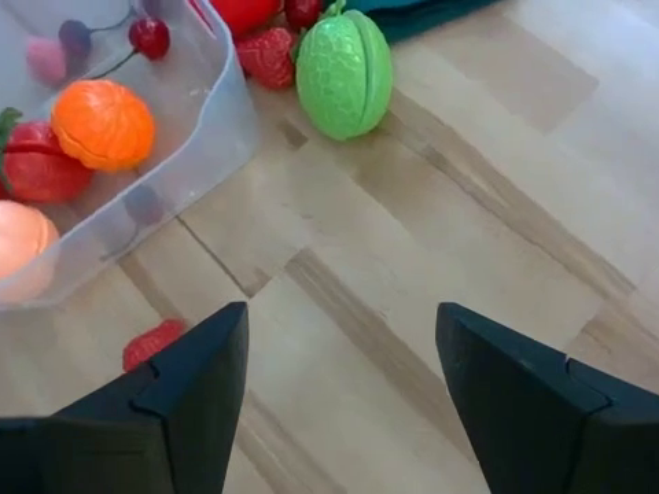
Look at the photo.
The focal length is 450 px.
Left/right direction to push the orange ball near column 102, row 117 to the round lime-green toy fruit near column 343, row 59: right.
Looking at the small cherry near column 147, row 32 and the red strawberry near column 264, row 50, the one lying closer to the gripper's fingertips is the red strawberry.
